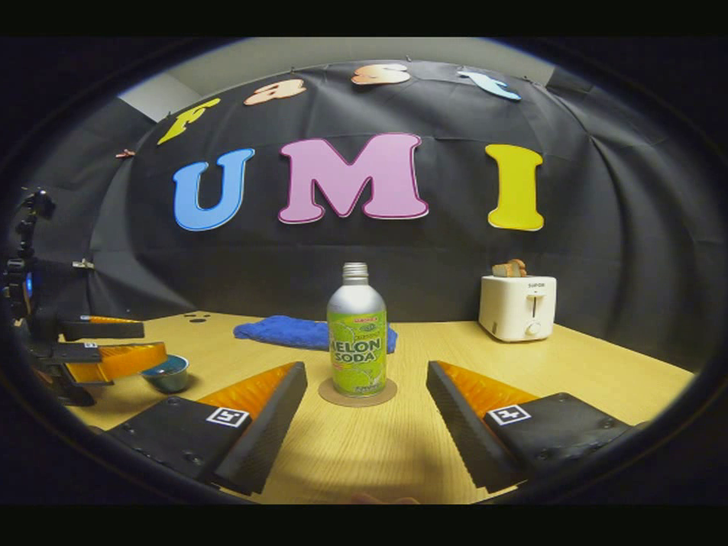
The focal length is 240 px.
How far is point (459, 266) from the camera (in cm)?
57.2
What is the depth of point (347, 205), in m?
0.558
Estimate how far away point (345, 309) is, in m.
0.248
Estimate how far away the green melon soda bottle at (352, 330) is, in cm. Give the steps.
Physical size ≈ 6.6 cm
Edges: (328, 332), (388, 328)
Apparent size = √((388 − 328)² + (332 − 328)²) = 60 px
Depth = focal length × physical size ÷ apparent size = 240 × 6.6 ÷ 60 = 26.4 cm
